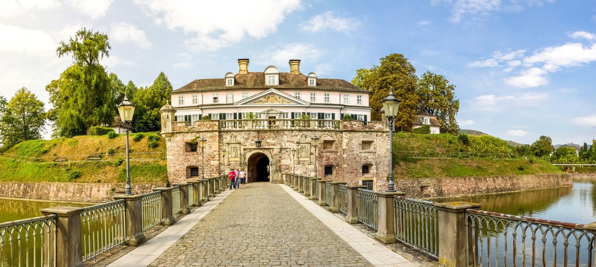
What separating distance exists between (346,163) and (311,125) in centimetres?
474

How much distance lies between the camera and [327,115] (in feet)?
161

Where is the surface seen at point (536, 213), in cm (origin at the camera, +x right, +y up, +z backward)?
(1570, -538, -2709)

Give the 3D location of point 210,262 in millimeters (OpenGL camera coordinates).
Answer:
(-1598, -2353, -6744)

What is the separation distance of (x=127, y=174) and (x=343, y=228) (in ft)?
20.0

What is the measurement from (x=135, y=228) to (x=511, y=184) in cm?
4555

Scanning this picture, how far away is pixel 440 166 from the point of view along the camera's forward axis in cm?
4189

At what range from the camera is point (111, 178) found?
3453 cm

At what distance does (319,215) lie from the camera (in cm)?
1288

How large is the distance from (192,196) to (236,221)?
5037mm

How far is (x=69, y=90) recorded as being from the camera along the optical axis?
42.2m

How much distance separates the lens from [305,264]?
6.73m

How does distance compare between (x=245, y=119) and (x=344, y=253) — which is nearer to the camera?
(x=344, y=253)

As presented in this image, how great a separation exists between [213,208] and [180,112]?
35691mm

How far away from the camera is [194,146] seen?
109 ft

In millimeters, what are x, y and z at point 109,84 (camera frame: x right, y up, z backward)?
(-23214, 6087, -44715)

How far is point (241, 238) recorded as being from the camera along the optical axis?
894cm

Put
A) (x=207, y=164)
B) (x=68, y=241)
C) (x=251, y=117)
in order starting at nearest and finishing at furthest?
(x=68, y=241) < (x=207, y=164) < (x=251, y=117)

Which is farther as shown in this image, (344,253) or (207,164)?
(207,164)

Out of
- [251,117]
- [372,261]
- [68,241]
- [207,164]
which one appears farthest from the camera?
[251,117]

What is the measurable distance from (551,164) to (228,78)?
45634 millimetres

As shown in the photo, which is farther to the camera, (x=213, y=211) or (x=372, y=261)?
(x=213, y=211)

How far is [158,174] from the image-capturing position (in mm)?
34601
